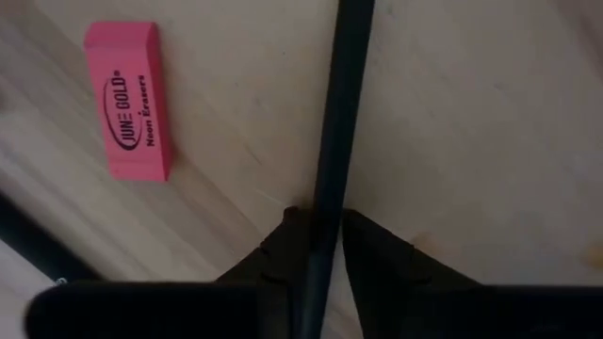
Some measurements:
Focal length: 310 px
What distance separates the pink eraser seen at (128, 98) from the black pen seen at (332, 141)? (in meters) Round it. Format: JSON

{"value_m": 0.06}

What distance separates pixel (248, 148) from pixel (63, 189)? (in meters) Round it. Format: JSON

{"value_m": 0.07}

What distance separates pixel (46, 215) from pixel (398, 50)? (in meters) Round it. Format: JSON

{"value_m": 0.14}

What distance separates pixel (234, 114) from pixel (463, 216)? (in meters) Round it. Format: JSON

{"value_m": 0.08}

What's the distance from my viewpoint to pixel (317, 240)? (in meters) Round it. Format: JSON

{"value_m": 0.10}

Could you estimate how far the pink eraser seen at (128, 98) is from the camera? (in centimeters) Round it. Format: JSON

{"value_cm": 9}

